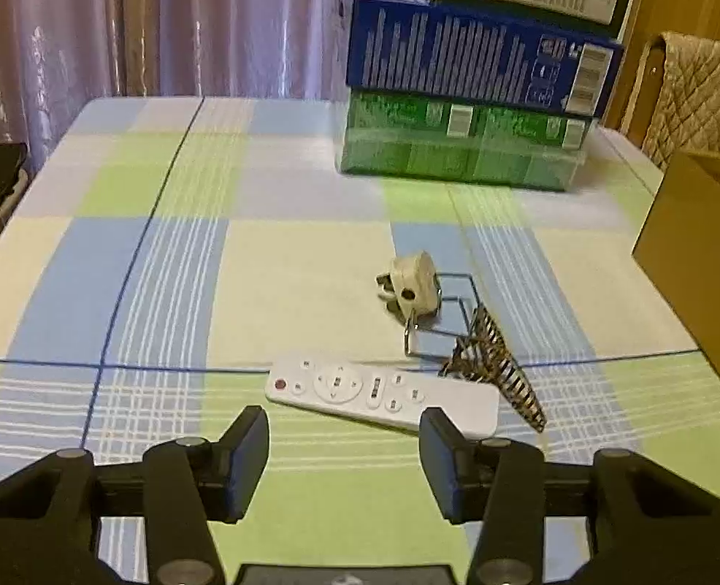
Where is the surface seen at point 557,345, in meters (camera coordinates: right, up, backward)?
(0.152, -0.041, -0.402)

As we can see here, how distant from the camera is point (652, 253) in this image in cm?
47.9

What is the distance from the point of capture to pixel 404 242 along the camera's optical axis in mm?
478

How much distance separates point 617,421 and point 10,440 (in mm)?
403

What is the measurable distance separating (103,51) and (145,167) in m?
1.04

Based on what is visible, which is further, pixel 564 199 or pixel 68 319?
pixel 564 199

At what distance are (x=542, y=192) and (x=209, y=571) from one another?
0.58 metres

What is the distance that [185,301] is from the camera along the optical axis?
389 mm

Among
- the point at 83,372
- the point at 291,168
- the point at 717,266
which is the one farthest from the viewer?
the point at 291,168

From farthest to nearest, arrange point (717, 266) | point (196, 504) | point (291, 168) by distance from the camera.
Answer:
point (291, 168)
point (717, 266)
point (196, 504)

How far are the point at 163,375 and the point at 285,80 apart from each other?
128.1 centimetres

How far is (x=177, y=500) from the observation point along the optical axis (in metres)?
0.08

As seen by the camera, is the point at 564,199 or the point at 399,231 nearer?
the point at 399,231

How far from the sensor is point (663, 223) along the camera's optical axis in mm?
460

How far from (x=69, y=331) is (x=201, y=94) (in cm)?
123.4

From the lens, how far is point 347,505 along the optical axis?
11.24 inches

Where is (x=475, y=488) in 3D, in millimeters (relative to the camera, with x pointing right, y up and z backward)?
(22, -38, -98)

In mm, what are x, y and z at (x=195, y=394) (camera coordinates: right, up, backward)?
(-103, -64, -329)

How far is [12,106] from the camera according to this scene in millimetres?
1329

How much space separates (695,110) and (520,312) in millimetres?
570

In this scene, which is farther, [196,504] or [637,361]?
[637,361]

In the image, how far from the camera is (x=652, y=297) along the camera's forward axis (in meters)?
0.47

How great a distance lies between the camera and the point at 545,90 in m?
0.50
